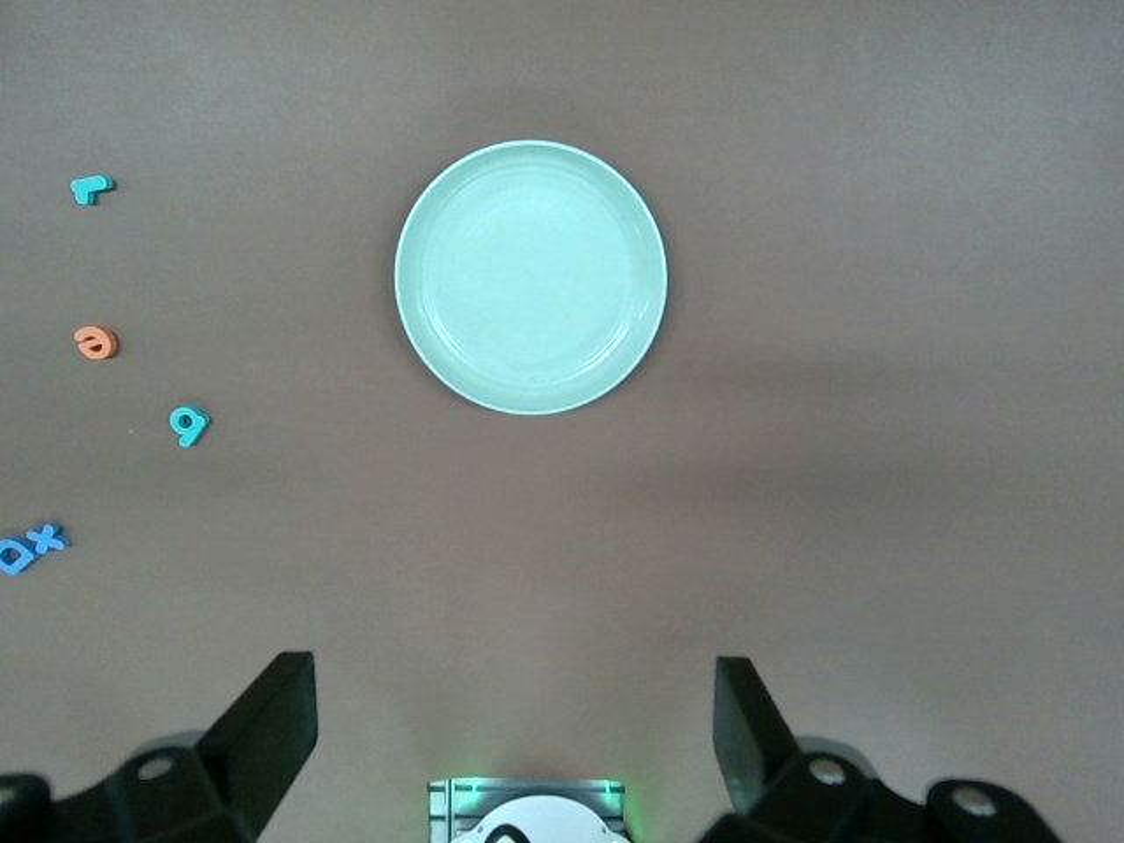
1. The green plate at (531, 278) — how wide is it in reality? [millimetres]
198 mm
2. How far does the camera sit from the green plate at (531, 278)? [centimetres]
51.4 cm
